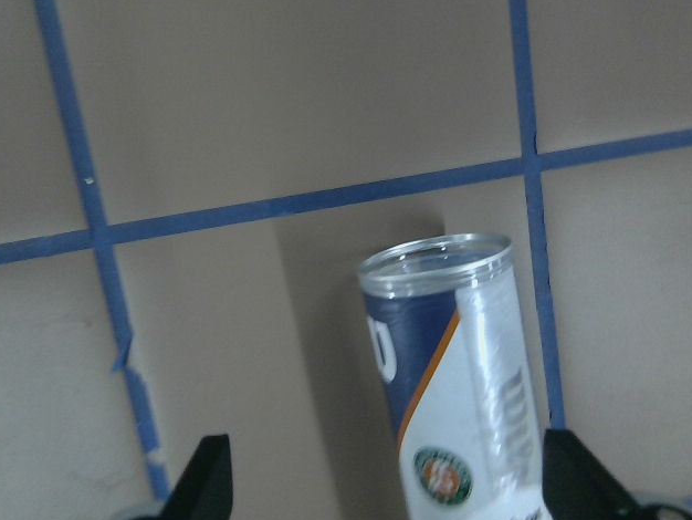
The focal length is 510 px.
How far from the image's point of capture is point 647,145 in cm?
29.5

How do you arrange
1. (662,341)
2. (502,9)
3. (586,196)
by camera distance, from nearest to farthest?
(502,9) < (586,196) < (662,341)

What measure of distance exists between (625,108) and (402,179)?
0.14 m

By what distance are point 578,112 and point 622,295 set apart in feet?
0.37

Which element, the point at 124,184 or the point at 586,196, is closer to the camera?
the point at 124,184

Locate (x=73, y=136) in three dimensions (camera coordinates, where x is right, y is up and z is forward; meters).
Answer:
(-0.136, 0.061, 0.254)

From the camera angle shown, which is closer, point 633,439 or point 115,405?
point 115,405

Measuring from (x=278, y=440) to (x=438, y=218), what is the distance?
156mm

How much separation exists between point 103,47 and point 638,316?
1.101 feet

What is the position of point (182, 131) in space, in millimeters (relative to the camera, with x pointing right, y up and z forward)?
(-83, 66, 261)

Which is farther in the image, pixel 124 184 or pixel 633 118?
pixel 633 118

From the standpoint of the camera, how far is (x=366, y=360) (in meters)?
0.29

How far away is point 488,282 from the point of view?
0.24 m

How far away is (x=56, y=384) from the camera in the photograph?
10.72 inches

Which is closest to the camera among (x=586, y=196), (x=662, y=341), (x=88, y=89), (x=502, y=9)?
(x=88, y=89)

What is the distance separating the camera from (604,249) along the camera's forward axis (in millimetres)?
302

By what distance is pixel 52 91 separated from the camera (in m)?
0.25

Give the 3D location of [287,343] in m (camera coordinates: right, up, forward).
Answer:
(-0.032, -0.047, 0.285)

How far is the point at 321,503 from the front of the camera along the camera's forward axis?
303mm

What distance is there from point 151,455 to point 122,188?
0.15 meters

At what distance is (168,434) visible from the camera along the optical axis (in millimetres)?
284

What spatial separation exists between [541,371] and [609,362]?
0.148ft

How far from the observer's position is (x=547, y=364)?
12.15 inches
